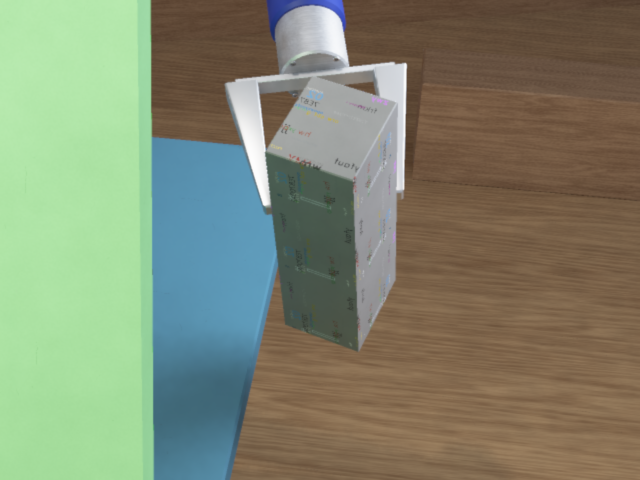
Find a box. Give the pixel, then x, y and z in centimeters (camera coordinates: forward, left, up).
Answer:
(335, 210), at (82.6, -1.0, 1.9)

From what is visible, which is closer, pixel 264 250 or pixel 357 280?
pixel 357 280

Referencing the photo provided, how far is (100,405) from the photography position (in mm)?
465

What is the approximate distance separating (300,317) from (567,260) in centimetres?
191.5

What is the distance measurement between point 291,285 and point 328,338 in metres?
0.06

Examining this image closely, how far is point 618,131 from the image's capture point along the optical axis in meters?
2.97

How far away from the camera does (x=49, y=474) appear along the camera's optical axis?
0.48 metres

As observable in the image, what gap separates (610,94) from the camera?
116.64 inches

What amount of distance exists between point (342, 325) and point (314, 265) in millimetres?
71

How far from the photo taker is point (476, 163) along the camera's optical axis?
3042mm

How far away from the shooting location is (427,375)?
7.807 ft

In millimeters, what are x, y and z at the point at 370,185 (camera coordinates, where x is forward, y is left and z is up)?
(834, -34, 36)

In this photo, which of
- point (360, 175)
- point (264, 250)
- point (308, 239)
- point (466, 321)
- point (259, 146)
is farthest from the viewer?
point (466, 321)

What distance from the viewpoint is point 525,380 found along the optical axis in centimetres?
238.5

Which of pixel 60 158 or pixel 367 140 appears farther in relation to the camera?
pixel 367 140

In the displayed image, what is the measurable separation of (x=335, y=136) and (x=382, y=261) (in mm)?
154

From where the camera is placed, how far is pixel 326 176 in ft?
2.63

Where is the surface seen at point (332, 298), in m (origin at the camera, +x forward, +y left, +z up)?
(0.916, -0.009, -0.043)
